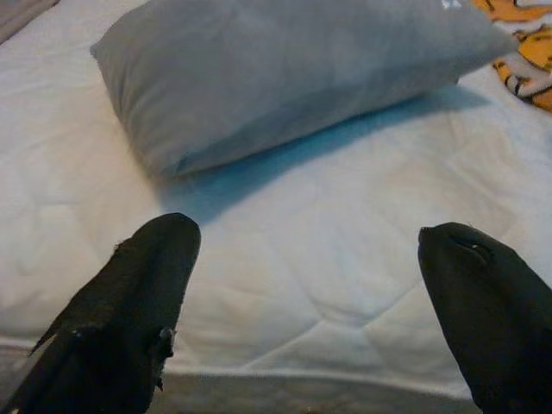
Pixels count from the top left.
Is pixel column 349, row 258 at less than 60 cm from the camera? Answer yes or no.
yes
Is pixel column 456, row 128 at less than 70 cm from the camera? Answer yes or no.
yes
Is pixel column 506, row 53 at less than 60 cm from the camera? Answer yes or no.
yes
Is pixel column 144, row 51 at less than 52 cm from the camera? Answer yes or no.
yes
